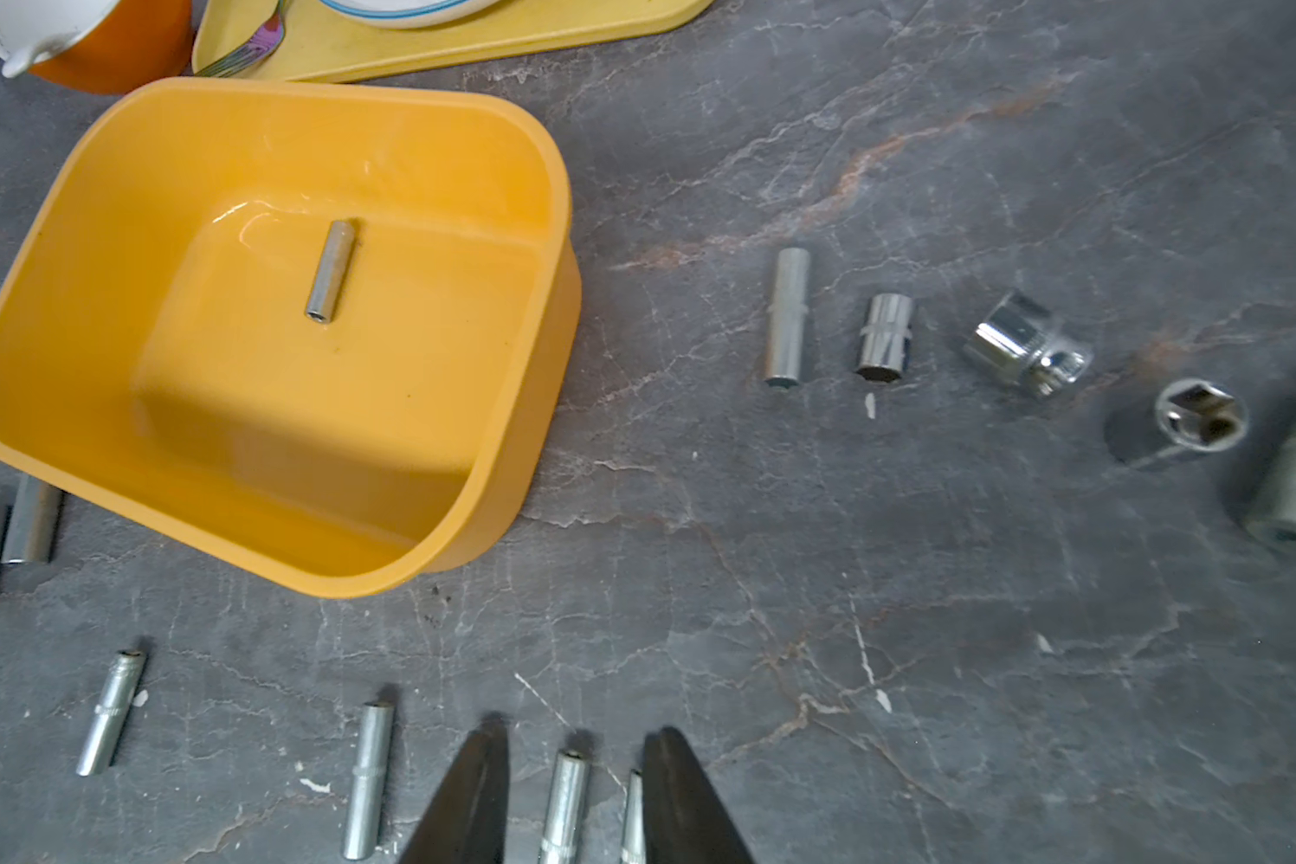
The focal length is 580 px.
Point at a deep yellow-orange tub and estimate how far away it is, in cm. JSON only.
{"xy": [332, 453], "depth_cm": 25.5}
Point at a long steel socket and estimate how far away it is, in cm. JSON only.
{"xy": [378, 712], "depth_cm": 21.4}
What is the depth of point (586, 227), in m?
0.25
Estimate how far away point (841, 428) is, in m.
0.20
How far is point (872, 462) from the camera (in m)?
0.20
